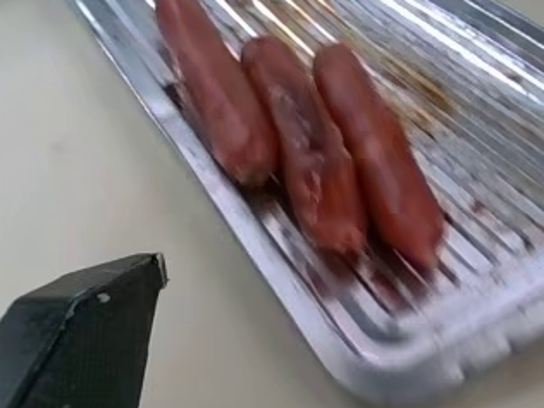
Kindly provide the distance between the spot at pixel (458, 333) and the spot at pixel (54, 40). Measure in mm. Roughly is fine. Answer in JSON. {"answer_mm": 173}
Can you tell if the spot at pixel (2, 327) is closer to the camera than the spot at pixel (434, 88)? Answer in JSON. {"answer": true}
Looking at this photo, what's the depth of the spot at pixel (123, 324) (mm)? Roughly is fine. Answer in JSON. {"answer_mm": 87}
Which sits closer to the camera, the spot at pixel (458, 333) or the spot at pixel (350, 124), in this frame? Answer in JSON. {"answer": "spot at pixel (458, 333)"}
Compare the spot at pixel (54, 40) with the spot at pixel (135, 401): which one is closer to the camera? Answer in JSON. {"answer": "spot at pixel (135, 401)"}
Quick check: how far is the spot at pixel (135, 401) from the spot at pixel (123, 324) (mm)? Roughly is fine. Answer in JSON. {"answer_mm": 11}
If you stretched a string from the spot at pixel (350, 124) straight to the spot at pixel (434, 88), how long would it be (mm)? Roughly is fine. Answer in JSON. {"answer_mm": 54}
